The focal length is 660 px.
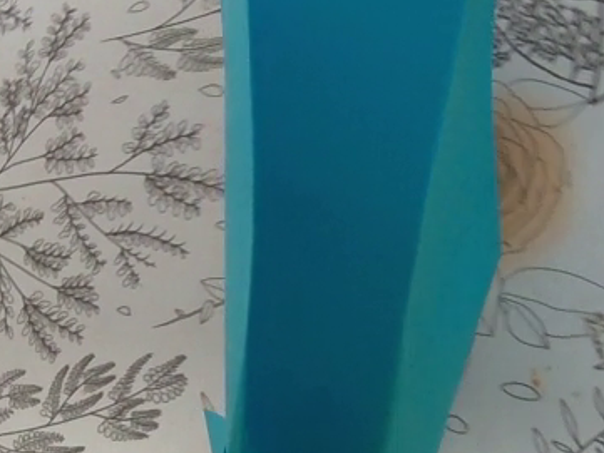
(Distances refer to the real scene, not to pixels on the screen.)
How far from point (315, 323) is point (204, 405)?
0.039 m

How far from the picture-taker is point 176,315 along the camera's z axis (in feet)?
0.566

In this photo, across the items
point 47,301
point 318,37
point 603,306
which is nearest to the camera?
point 603,306

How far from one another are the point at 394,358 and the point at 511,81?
0.219 feet

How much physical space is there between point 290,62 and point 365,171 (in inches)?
1.31

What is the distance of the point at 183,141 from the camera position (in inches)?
7.02

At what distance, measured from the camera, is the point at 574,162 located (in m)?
0.147

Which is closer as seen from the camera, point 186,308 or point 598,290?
point 598,290

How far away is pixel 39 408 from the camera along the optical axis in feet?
0.602

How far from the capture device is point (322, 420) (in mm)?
150

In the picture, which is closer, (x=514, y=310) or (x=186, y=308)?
(x=514, y=310)

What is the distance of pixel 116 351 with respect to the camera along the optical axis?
177mm

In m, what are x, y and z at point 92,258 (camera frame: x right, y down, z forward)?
(-0.060, 0.009, 0.183)

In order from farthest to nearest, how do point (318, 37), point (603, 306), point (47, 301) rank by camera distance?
point (47, 301)
point (318, 37)
point (603, 306)

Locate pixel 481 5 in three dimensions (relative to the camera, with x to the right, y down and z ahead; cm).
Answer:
(4.0, -5.0, 15.7)

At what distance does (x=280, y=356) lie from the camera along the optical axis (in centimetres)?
15.4

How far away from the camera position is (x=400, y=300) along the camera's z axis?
15.0 centimetres

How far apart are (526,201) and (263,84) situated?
6.6 cm

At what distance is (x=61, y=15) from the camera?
198 millimetres

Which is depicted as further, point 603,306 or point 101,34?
point 101,34

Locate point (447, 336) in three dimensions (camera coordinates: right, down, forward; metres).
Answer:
(0.032, 0.024, 0.150)

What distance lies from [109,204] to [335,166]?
68 millimetres
